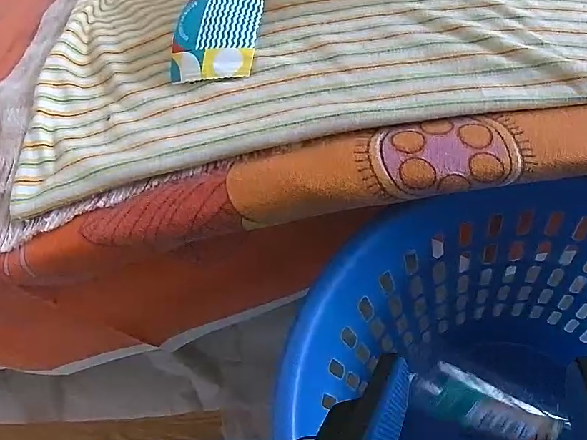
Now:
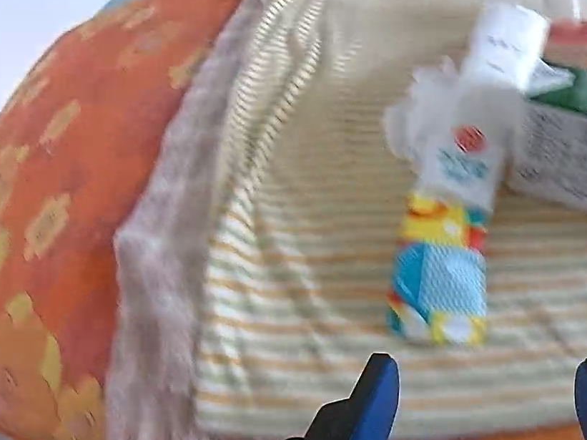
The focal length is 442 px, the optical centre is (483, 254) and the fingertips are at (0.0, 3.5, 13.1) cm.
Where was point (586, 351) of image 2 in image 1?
[365, 69]
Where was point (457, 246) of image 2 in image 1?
out of view
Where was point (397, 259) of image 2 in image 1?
[181, 14]
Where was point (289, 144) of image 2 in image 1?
out of view
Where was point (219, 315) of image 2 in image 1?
[42, 109]
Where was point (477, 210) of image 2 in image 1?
out of view
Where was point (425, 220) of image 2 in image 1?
out of view
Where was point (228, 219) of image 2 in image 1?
[64, 34]
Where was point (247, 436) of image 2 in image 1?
[47, 209]
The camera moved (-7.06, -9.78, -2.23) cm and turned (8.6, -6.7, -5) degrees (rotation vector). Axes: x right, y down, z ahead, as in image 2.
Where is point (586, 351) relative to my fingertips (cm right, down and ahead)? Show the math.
Match in image 1: (365, 69)
Lens distortion: too large to triangulate
Estimated depth ≈ 19.8 cm
Right of the camera ≈ 4.8 cm
Down from the camera ≈ 4.5 cm
From the fingertips = (right, down, depth) − fingertips = (4.8, 4.5, 19.8) − (0.0, 3.5, 13.1) = (4.8, 1.0, 6.7) cm
If I closed now, would that point be between the fingertips? no
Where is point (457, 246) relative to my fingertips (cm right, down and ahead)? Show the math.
Match in image 1: out of view, so can't triangulate
Estimated depth ≈ 20.1 cm
Right of the camera = (x − centre x) × depth / focal length = (457 − 483) × 20.1 / 442 = -1.2 cm
Down from the camera = (y − centre y) × depth / focal length = (246 − 254) × 20.1 / 442 = -0.4 cm
From the fingertips = (right, down, depth) − fingertips = (-1.2, -0.4, 20.1) − (0.0, 3.5, 13.1) = (-1.2, -3.9, 7.0) cm
If I closed now, would that point be between the fingertips? no
